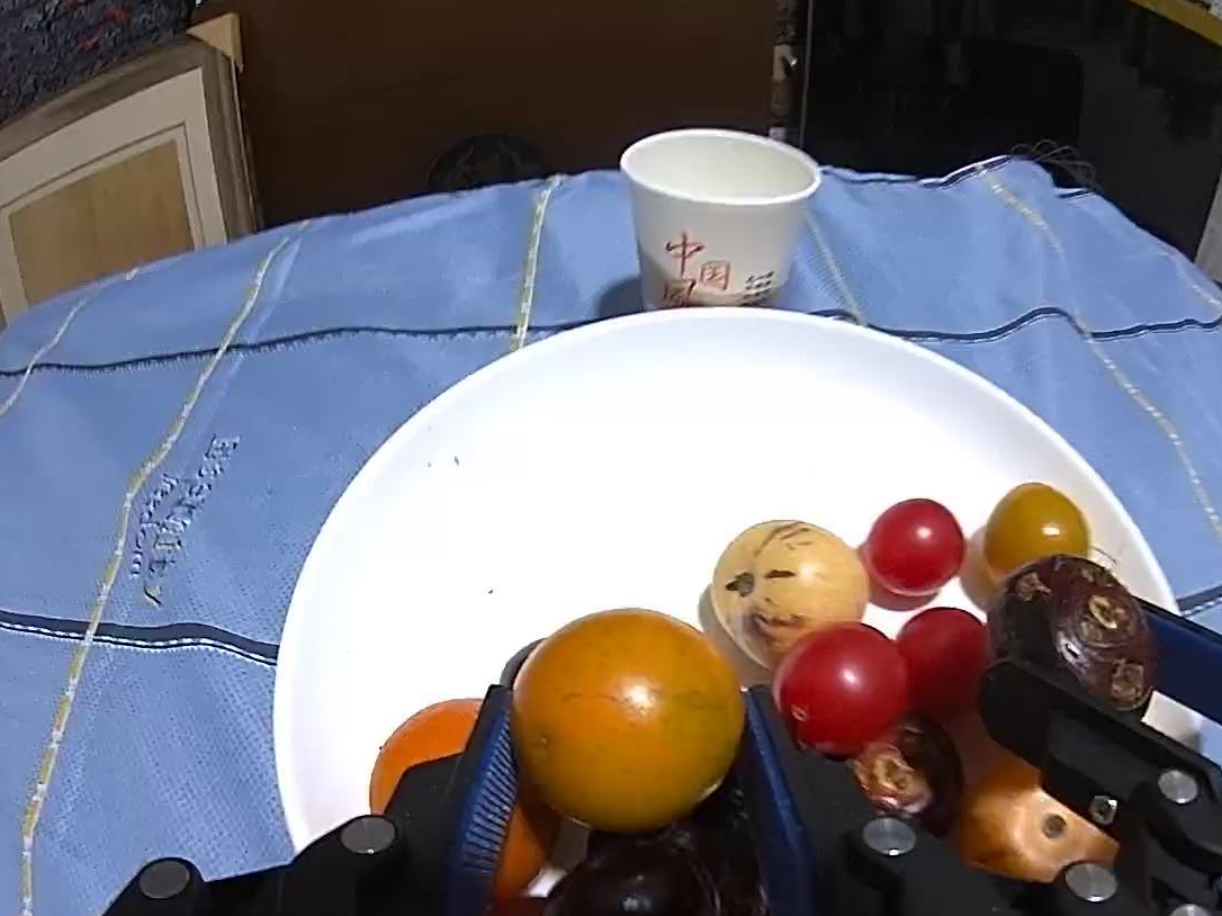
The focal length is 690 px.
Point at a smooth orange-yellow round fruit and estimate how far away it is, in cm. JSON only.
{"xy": [626, 710], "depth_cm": 9.8}
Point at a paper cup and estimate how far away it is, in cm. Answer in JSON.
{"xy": [720, 203], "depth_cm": 20.6}
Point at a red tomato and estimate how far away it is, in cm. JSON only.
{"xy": [838, 685], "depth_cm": 13.8}
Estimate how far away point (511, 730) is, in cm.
10.7
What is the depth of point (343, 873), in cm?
6.8
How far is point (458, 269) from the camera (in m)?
0.321
